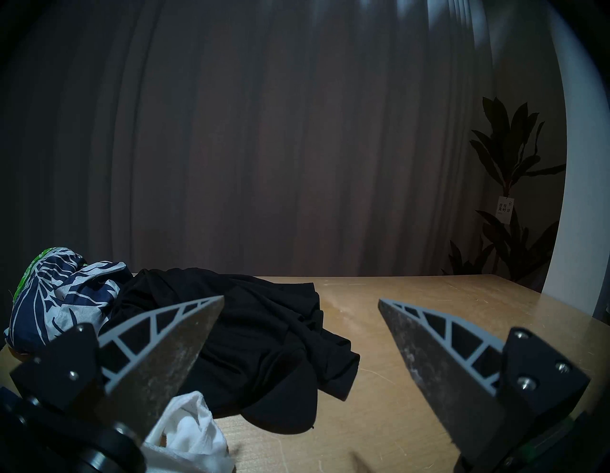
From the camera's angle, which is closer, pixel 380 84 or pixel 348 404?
pixel 348 404

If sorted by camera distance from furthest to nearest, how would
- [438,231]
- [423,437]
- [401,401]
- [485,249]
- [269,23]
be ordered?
[438,231]
[485,249]
[269,23]
[401,401]
[423,437]

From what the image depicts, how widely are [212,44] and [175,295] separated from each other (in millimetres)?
1028

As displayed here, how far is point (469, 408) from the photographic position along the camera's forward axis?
5.0cm

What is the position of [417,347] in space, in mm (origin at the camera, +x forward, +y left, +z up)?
(77, -41, -40)

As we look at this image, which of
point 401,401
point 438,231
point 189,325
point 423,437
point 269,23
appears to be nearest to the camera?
point 189,325

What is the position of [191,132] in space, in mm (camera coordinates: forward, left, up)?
(869, 435, 409)

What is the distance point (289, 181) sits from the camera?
1035 millimetres

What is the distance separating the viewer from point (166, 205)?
2.917 ft

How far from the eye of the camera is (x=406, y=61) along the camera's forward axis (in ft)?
3.357

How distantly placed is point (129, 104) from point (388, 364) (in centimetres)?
110.4

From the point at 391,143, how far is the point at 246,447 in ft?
4.008

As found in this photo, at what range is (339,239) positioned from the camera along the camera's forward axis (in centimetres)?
114.7

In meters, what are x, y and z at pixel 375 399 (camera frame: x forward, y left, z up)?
(0.221, -0.077, -0.170)

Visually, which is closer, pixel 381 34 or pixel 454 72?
pixel 381 34

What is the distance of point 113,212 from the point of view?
0.807 m

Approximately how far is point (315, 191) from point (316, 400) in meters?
0.945

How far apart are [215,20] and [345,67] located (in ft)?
1.944

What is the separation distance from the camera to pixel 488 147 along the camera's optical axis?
1043mm

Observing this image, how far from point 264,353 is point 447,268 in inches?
57.78

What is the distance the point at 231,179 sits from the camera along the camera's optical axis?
3.113 ft

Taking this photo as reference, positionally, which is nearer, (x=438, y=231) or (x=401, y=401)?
(x=401, y=401)

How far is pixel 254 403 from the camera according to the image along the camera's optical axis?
0.190m
